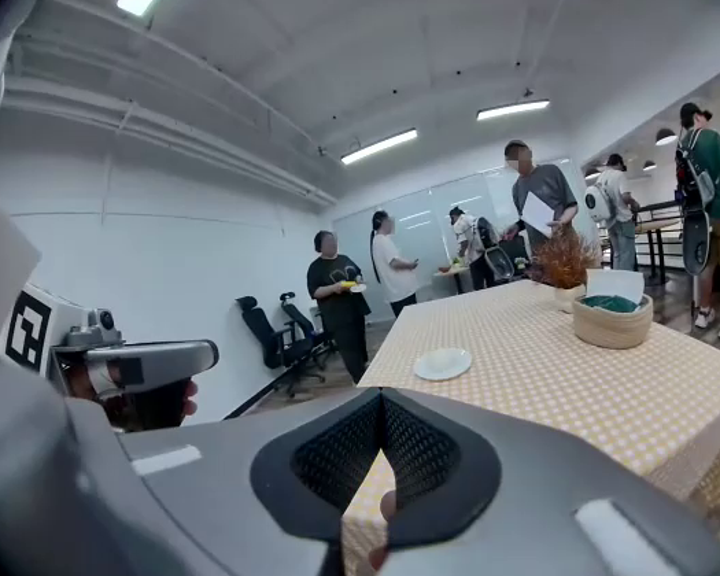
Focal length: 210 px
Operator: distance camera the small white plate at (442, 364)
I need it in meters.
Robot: I'd estimate 0.511 meters.
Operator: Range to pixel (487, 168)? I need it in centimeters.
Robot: I'd estimate 311.4 centimeters.
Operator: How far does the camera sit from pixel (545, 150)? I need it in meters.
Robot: 2.605 meters, roughly.
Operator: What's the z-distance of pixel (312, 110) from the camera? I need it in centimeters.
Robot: 254.3 centimeters, roughly.
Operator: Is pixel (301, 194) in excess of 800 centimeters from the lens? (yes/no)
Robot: No.
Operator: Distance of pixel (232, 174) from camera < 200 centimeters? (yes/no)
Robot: No.
